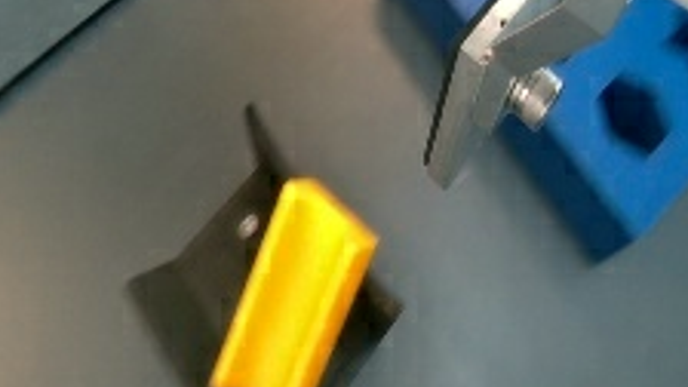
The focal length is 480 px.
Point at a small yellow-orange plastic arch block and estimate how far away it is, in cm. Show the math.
Location: (311, 262)
Edges: (242, 303), (337, 339)
Span in the image = √((337 − 242)² + (339 − 303)²) = 102 px
Actual span ≈ 5.3 cm
Depth = focal length × actual span ÷ span in the image = 480 × 5.3 ÷ 102 = 24.9 cm
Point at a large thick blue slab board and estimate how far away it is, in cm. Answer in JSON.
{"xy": [628, 130], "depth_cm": 33.2}
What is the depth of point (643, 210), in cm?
27.9
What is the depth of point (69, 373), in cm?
29.9
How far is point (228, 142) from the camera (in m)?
0.350
